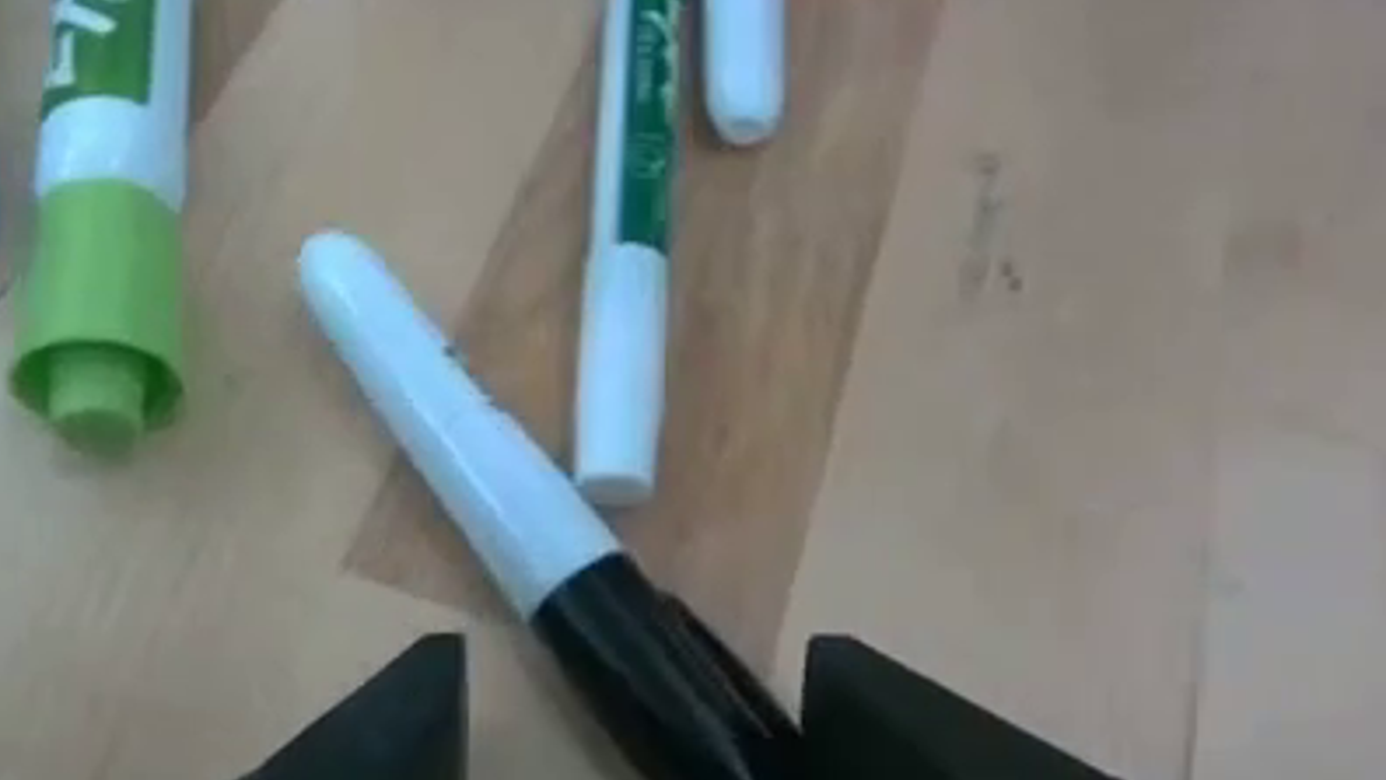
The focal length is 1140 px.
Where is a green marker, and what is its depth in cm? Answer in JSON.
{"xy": [99, 295], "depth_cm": 11.7}
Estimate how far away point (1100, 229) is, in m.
0.147
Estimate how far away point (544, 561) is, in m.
0.110
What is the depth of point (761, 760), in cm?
10.4
